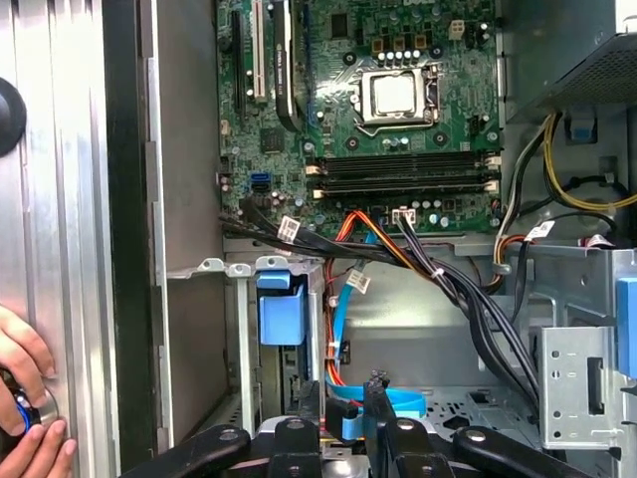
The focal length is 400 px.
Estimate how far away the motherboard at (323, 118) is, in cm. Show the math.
Physical size ≈ 24.3 cm
Edge pixels: (220, 118), (498, 118)
Size in pixels = 498 - 220 = 278 px
Depth = focal length · physical size / size in pixels = 400 · 24.3 / 278 = 35.0 cm
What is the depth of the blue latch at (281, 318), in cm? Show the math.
Physical size ≈ 4.0 cm
Edge pixels: (280, 271), (283, 345)
Size in pixels = √((283 - 280)² + (345 - 271)²) = 74 px
Depth = focal length · physical size / size in pixels = 400 · 4.0 / 74 = 21.6 cm
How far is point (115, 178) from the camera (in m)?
0.202
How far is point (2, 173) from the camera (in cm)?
40.0
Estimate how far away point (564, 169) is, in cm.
33.7
